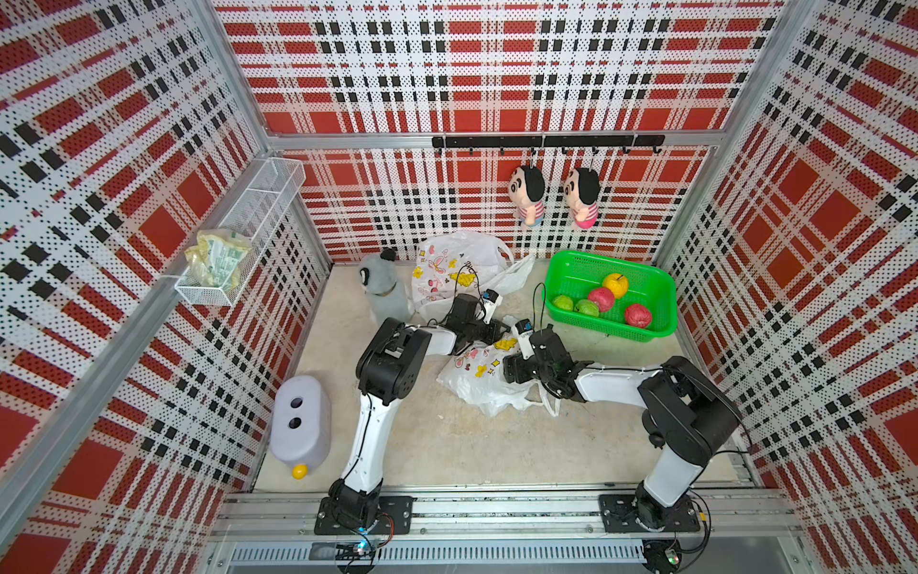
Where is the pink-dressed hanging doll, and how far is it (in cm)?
(582, 188), 94.0 cm
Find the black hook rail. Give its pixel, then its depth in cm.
(624, 143), 90.3 cm
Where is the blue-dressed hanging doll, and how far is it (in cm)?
(527, 184), 92.5 cm
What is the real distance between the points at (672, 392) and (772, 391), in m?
0.463
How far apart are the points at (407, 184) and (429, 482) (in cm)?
80.2
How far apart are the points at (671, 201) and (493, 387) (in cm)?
80.2
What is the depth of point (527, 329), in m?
0.847
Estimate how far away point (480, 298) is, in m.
0.958
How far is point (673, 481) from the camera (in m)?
0.579
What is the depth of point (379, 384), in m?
0.600
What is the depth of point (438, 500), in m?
0.781
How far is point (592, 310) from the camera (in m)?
1.015
